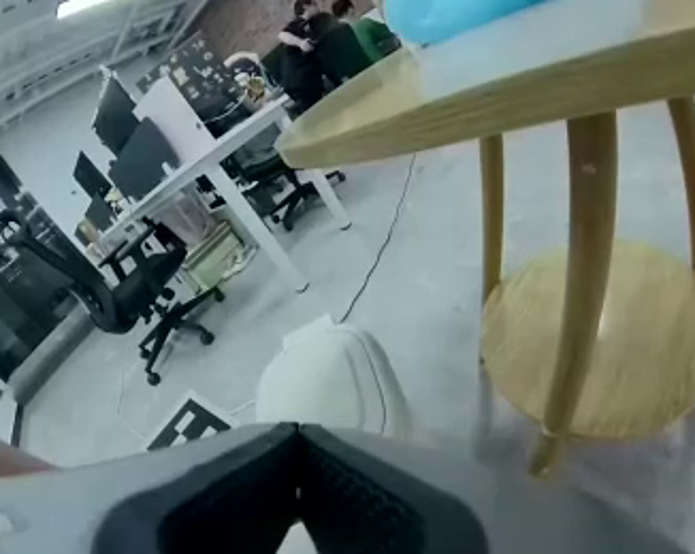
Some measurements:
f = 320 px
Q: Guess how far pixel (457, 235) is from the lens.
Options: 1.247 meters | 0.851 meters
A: 1.247 meters
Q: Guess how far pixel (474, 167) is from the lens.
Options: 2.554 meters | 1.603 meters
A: 1.603 meters
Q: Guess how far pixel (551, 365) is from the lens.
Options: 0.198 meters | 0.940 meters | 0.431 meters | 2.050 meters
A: 0.431 meters
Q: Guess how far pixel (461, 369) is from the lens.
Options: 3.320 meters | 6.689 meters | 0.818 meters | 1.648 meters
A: 0.818 meters
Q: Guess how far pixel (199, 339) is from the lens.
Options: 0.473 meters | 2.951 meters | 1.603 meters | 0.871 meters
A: 1.603 meters
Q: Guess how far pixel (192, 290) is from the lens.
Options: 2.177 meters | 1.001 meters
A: 2.177 meters
